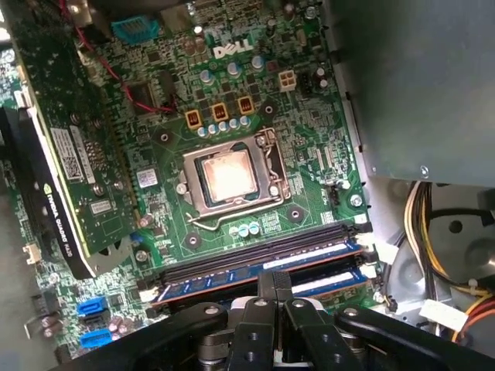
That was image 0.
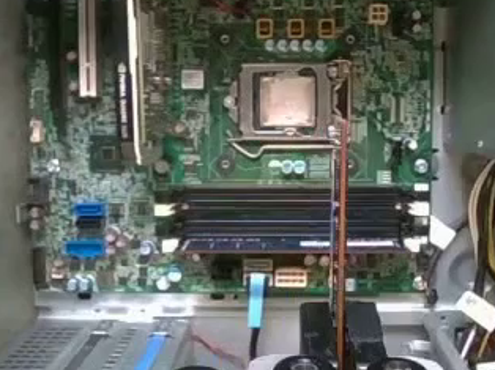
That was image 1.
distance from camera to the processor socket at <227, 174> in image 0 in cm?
21.0 cm.
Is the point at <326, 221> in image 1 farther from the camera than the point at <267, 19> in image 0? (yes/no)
Yes.
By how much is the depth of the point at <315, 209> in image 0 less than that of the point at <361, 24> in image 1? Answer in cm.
14.8 cm.
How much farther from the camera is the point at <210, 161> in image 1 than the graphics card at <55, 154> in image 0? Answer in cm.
24.0 cm.
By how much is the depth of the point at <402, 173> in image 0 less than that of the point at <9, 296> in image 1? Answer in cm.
20.3 cm.
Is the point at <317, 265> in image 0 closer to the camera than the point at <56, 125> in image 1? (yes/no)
Yes.
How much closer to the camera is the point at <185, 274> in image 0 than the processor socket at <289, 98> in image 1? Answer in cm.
15.4 cm.
